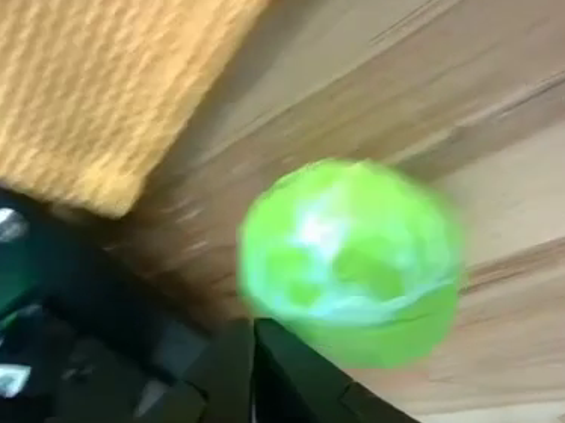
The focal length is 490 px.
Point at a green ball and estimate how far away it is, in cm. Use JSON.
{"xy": [351, 237], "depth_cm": 10.4}
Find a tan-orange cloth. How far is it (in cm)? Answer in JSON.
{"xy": [46, 77], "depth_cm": 10.1}
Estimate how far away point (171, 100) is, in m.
0.11
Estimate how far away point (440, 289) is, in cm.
10.9
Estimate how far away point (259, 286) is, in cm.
11.5
